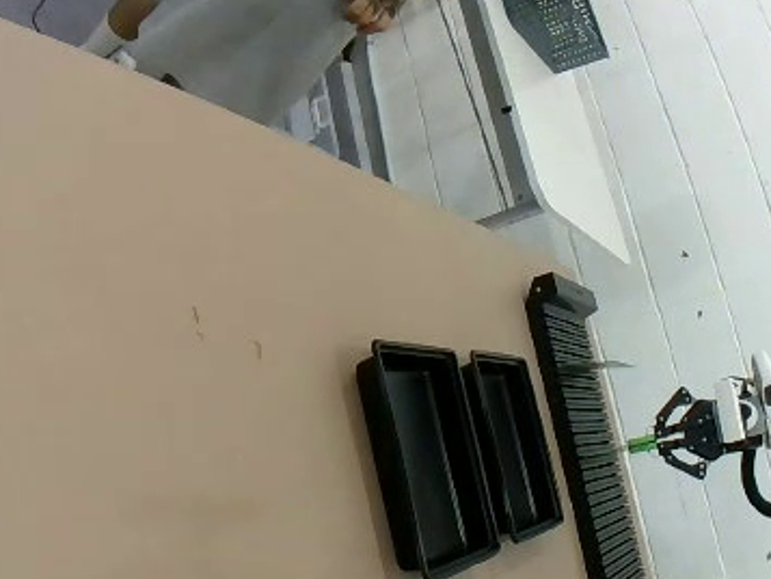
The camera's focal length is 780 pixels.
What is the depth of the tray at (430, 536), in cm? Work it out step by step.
True size ≈ 18.7 cm
Edge pixels: (402, 345), (452, 572)
Size in the image = √((452 − 402)² + (572 − 345)²) = 232 px
Distance from the camera = focal length × true size ÷ size in the image = 780 × 18.7 ÷ 232 = 62.9 cm
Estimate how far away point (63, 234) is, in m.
0.373
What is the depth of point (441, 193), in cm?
245.9
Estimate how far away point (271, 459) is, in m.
0.487
